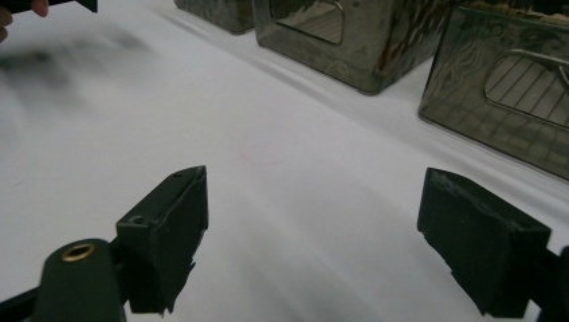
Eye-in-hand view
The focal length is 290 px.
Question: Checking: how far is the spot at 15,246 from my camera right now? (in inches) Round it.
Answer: 6 inches

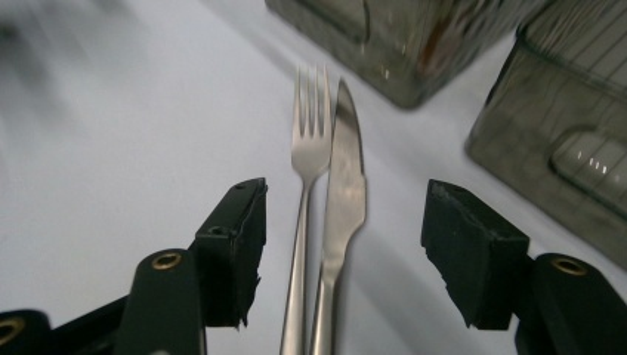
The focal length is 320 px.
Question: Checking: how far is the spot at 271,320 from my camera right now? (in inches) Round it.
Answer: 6 inches

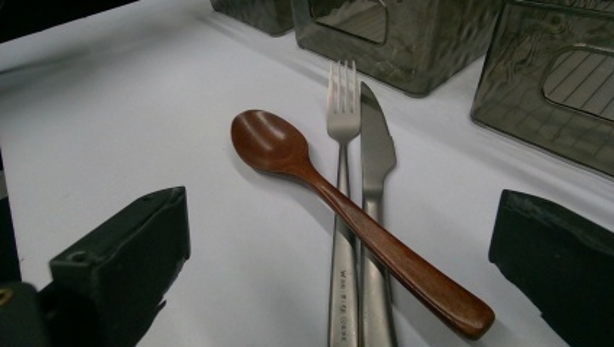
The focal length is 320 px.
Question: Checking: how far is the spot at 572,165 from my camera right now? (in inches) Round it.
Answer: 7 inches

